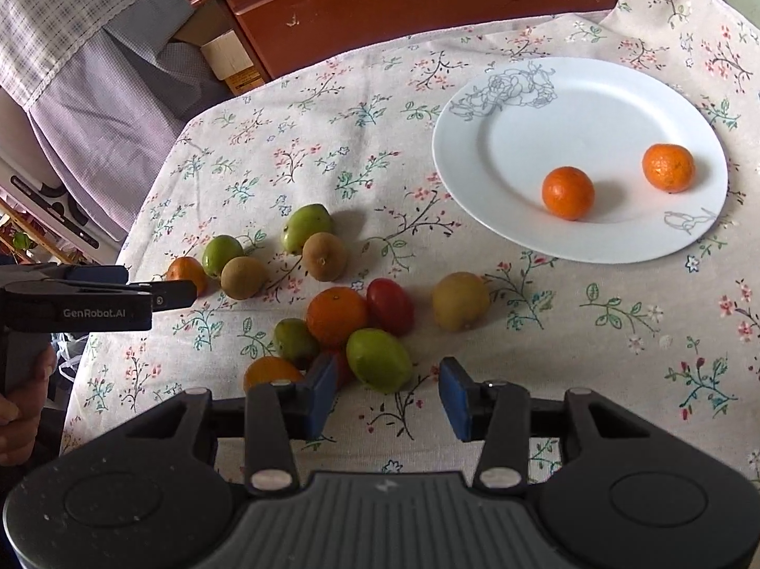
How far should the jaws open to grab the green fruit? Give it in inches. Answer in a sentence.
That'd be about 0.9 in.
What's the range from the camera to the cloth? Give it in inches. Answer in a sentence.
I'd estimate 6.4 in.
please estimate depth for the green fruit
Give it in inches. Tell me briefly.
Roughly 5.9 in from the viewpoint.
